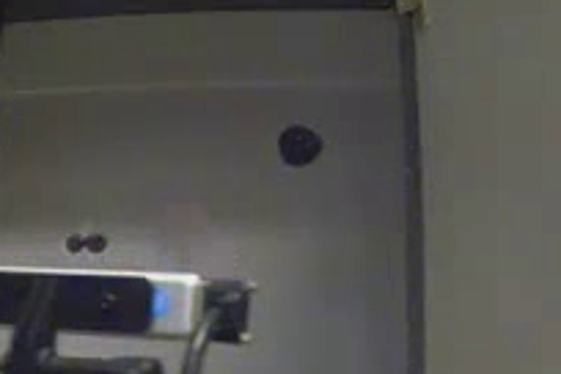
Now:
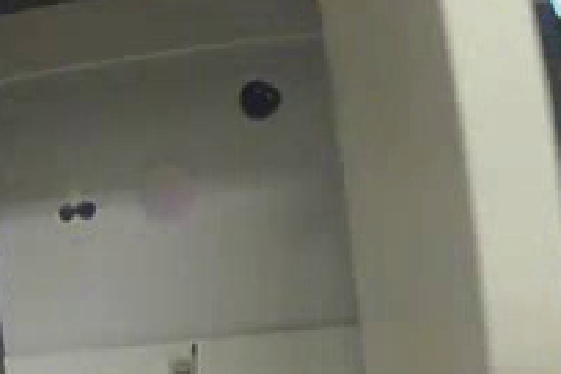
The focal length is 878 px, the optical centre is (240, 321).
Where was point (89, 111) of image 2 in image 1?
[114, 136]
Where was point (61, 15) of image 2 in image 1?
[96, 30]
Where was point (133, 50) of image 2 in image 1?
[169, 75]
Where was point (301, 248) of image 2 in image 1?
[323, 305]
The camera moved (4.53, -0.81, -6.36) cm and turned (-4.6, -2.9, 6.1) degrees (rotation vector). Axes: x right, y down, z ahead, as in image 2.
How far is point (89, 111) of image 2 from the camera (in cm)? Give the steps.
In image 1: (114, 136)
Lens distortion: too large to triangulate
Depth ≈ 78.2 cm
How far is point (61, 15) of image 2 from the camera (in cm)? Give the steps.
In image 1: (96, 30)
Lens distortion: too large to triangulate
Depth ≈ 77.3 cm
